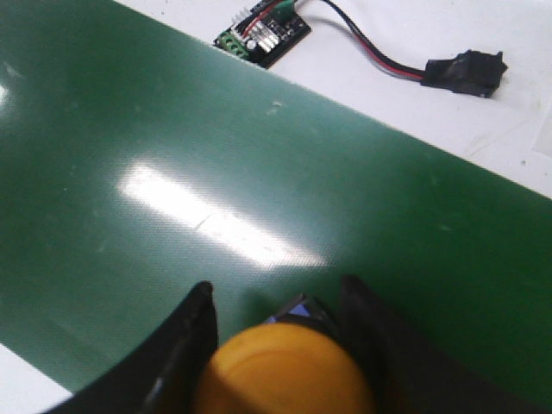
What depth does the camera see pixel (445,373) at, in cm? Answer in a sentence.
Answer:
The distance between the lens and pixel (445,373) is 6.9 cm.
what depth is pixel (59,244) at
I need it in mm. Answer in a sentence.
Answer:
From where the picture was taken, pixel (59,244) is about 173 mm away.
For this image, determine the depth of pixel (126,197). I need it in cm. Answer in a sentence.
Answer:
Along the camera's viewing axis, pixel (126,197) is 17.4 cm out.
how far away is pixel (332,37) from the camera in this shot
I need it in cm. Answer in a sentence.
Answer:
The z-distance from the camera to pixel (332,37) is 25.6 cm.
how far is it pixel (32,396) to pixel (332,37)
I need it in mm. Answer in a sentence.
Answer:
Pixel (32,396) and pixel (332,37) are 265 mm apart.
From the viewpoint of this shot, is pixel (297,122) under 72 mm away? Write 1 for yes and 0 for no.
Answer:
0
